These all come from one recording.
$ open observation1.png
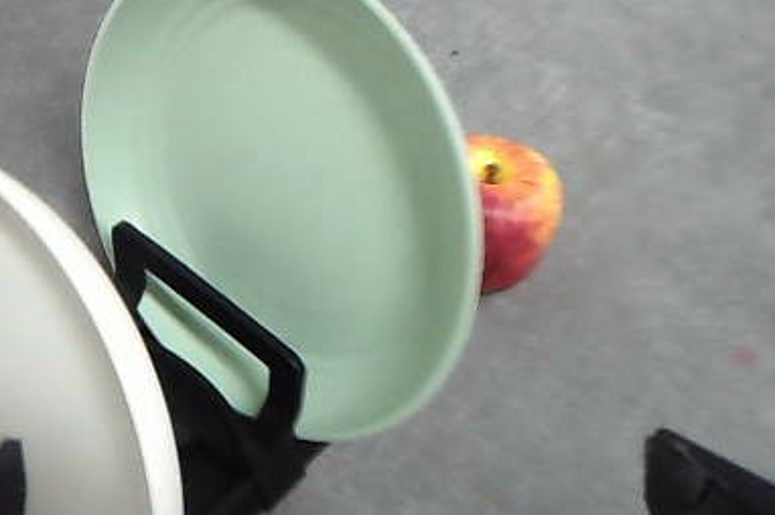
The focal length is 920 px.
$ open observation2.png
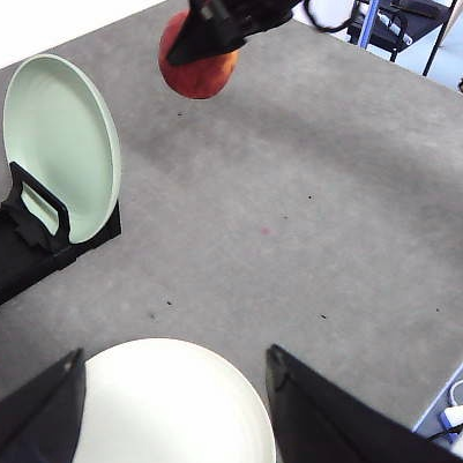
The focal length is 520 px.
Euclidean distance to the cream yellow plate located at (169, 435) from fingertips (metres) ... 0.362
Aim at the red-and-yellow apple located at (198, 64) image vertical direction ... up
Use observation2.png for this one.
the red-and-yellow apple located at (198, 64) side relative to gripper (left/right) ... right
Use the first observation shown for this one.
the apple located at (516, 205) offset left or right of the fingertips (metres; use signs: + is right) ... 0.085
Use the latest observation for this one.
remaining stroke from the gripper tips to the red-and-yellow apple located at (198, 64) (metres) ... 0.435
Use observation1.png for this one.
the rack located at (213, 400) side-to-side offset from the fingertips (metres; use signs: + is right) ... -0.053
